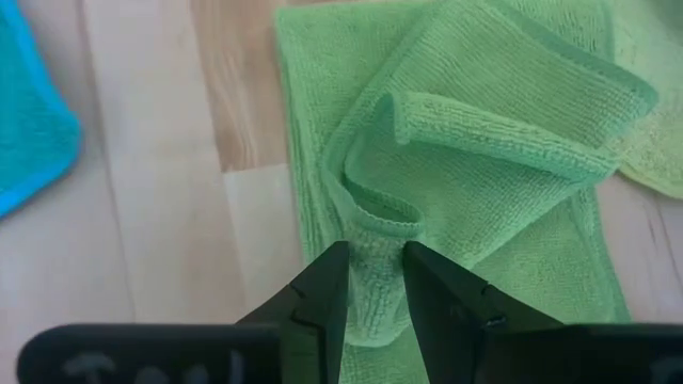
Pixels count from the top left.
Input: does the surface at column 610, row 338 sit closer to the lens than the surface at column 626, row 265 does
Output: Yep
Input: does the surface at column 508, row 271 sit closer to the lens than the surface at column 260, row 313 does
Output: Nope
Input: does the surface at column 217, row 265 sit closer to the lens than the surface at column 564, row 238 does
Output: Yep
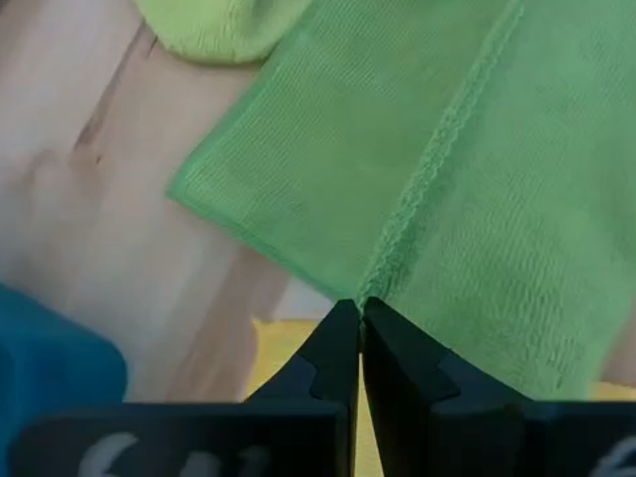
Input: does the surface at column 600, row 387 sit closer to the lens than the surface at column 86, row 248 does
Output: Yep
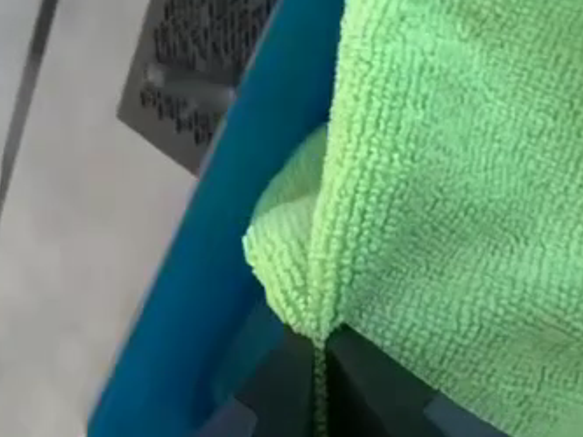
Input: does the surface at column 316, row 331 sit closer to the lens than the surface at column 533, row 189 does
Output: Yep
